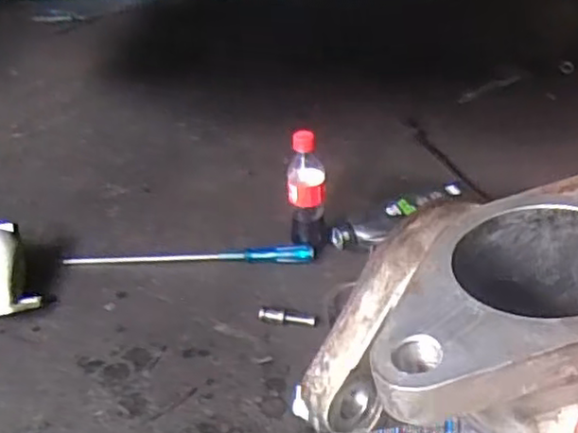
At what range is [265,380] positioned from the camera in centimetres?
83.1

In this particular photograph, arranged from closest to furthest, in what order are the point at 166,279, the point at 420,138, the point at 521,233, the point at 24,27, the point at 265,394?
1. the point at 521,233
2. the point at 265,394
3. the point at 166,279
4. the point at 420,138
5. the point at 24,27

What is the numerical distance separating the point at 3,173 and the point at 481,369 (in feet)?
4.42

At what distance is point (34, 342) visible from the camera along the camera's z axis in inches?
36.28

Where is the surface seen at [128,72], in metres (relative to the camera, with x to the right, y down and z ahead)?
(-0.370, -0.332, 1.539)

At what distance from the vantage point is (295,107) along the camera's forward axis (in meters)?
1.55

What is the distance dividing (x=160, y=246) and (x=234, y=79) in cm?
61.6

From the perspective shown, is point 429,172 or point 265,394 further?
point 429,172

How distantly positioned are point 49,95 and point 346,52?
0.70m

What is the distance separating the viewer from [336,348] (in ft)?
0.55

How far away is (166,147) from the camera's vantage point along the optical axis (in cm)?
133.5

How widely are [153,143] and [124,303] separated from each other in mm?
471

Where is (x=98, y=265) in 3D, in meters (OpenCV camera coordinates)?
(-0.295, 0.076, 1.039)

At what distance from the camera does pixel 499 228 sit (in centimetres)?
16.4

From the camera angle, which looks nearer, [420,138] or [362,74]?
[420,138]

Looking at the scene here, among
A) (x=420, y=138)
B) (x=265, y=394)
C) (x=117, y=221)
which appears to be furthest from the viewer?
(x=420, y=138)

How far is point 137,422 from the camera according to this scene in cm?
79.4

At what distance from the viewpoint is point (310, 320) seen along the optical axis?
35.67 inches

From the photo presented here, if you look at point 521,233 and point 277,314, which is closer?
point 521,233

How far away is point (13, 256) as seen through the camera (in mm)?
1001

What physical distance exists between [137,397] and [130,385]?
0.086ft

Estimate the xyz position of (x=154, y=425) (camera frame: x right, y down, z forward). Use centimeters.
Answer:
(-15.8, 24.6, 78.7)

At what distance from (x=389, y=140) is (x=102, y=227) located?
1.797 ft
